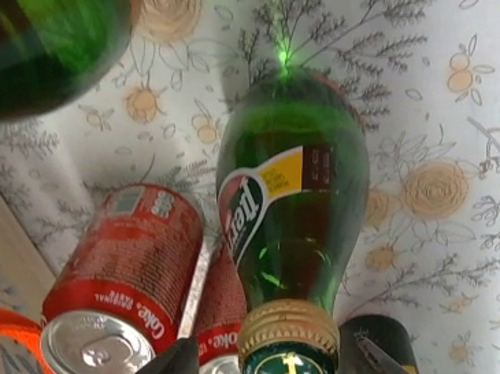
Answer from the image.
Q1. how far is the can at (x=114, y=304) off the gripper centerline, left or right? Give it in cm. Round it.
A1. left 7

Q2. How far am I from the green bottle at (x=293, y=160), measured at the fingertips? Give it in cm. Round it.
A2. 7

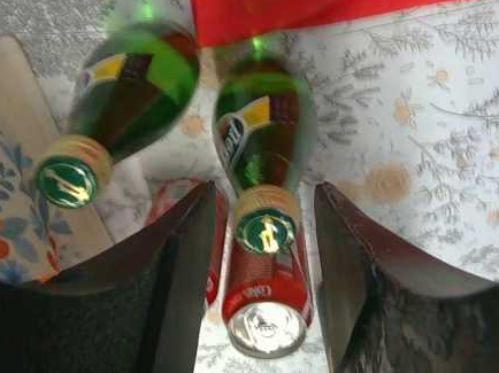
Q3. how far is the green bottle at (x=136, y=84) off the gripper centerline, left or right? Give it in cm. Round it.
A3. left 7

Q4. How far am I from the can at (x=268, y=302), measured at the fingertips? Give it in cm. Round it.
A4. 18

